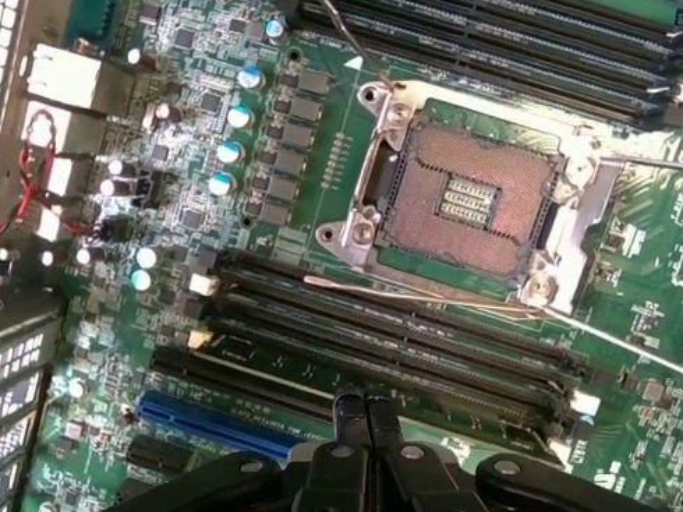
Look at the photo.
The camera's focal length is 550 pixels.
<question>Estimate the distance between the camera and the spot at (593, 406).</question>
<answer>As far as I can tell, the spot at (593, 406) is 7.9 inches from the camera.</answer>
<question>Please determine how far apart the spot at (36, 427) and the spot at (593, 406) are.</question>
<answer>Taking depth into account, the spot at (36, 427) and the spot at (593, 406) are 8.9 inches apart.</answer>
<question>So how far away from us is the spot at (159, 110) in this picture?</question>
<answer>The estimated depth of the spot at (159, 110) from the camera is 7.9 inches.</answer>
